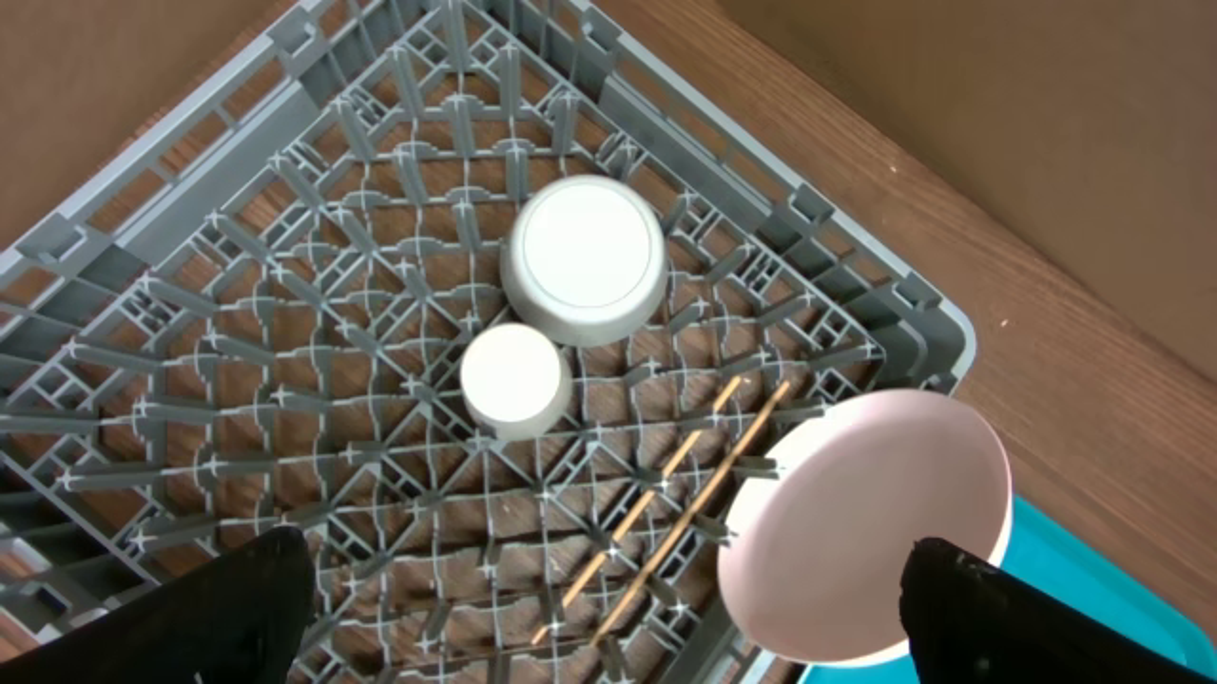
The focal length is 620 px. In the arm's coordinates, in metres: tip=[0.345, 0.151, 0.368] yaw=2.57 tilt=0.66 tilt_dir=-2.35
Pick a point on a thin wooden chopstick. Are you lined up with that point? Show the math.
Thin wooden chopstick: at (733, 382)
Spot straight below the gripper: (525, 482)
Error right in the image ≈ 0.155 m
Error up in the image ≈ 0.077 m
Image right, in the arm's axes = (cos(yaw), sin(yaw)) = (cos(2.57), sin(2.57)) = (-0.841, 0.541)
Image up, in the arm's axes = (-sin(yaw), cos(yaw)) = (-0.541, -0.841)
Move = error right * image right + error up * image up = 0.155 * (-0.841, 0.541) + 0.077 * (-0.541, -0.841) = (-0.172, 0.019) m
Target = tip + move = (0.345, 0.151) + (-0.172, 0.019) = (0.173, 0.170) m
Distance to move = sqrt((-0.172)^2 + 0.019^2) = 0.173 m
Lined up (within 0.02 m)? 0.173 >= 0.02, so no
